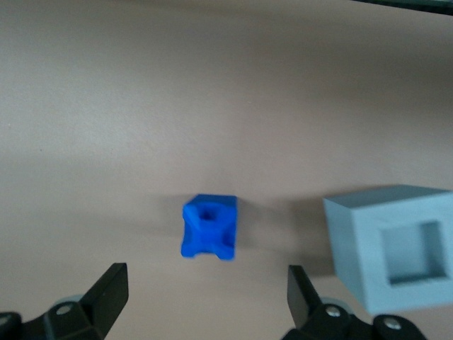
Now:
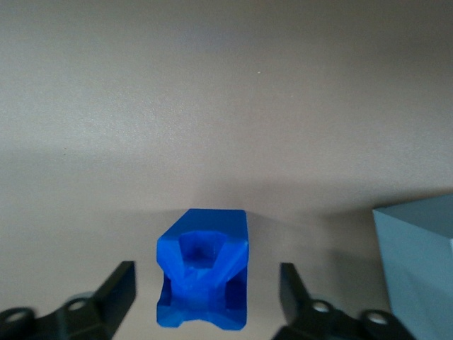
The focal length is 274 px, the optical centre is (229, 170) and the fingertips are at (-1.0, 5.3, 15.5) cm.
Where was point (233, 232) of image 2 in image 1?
[228, 204]
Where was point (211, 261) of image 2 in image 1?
[216, 218]
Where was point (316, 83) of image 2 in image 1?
[287, 111]
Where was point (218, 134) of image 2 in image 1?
[219, 143]
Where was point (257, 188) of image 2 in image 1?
[245, 181]
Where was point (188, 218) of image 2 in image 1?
[199, 197]
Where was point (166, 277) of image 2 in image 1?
[188, 226]
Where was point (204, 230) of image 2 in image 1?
[211, 202]
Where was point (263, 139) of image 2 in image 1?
[250, 147]
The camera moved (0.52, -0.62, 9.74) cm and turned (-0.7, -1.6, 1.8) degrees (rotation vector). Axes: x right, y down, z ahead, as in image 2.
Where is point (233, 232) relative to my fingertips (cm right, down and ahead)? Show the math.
Match in image 1: (228, 204)
Lens distortion: small
Corrected for the turn = (228, 204) rotated by (0.7, 1.6, -1.8) degrees = (237, 201)
Shift in y = 201 − 232 = -31 px
Pixels from centre = 201 − 170 = 31 px
Depth = (focal length × move down − pixels from centre × move ahead) ÷ shift = (274 × (-0.62) − 31 × 9.74) ÷ (-31) = (-169.88 − 301.94) ÷ (-31) = -471.82 ÷ (-31) = 15.2 cm
Right of the camera = (x − centre x) × depth ÷ focal length = (233 − 229) × 15.2 ÷ 274 = 0.2 cm
Down from the camera = (y − centre y) × depth ÷ focal length = (232 − 170) × 15.2 ÷ 274 = 3.4 cm
From the fingertips = (right, down, depth) − fingertips = (0.2, 3.4, 15.2) − (-1.0, 5.3, 15.5) = (1.2, -1.9, -0.3) cm
Would the fingertips close on that exact spot? no
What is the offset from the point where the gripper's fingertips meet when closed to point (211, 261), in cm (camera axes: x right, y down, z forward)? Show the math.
Match in image 1: (216, 218)
Lens distortion: small
Corrected for the turn = (216, 218) rotated by (0.7, 1.6, -1.8) degrees = (225, 215)
Shift in y = 215 − 261 = -46 px
Pixels from centre = 215 − 170 = 45 px
Depth = (focal length × move down − pixels from centre × move ahead) ÷ shift = (274 × (-0.62) − 45 × 9.74) ÷ (-46) = (-169.88 − 438.3) ÷ (-46) = -608.18 ÷ (-46) = 13.2 cm
Right of the camera = (x − centre x) × depth ÷ focal length = (211 − 229) × 13.2 ÷ 274 = -0.9 cm
Down from the camera = (y − centre y) × depth ÷ focal length = (261 − 170) × 13.2 ÷ 274 = 4.4 cm
From the fingertips = (right, down, depth) − fingertips = (-0.9, 4.4, 13.2) − (-1.0, 5.3, 15.5) = (0.1, -0.9, -2.3) cm
Would the fingertips close on that exact spot? maybe
